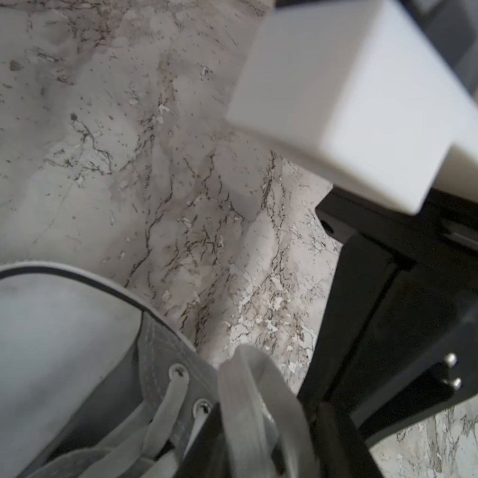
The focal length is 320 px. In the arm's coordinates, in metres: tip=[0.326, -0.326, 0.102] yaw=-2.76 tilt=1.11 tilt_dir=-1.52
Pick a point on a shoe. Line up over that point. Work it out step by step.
Shoe: pixel (50, 398)
Spot straight below the gripper: (178, 426)
Gap right in the picture ≈ -0.058 m
Gap up in the picture ≈ 0.005 m
Picture right, in the arm's axes = (cos(yaw), sin(yaw)) = (cos(-2.76), sin(-2.76)) = (-0.928, -0.372)
Picture up, in the arm's axes = (-sin(yaw), cos(yaw)) = (0.372, -0.928)
Move = gap right × picture right + gap up × picture up = -0.058 × (-0.928, -0.372) + 0.005 × (0.372, -0.928) = (0.056, 0.017) m
Goal = tip + move = (0.326, -0.326) + (0.056, 0.017) = (0.382, -0.309) m
Length of the move = √(0.056² + 0.017²) = 0.059 m
Already lined up (within 0.02 m)? 0.059 ≥ 0.02, so no
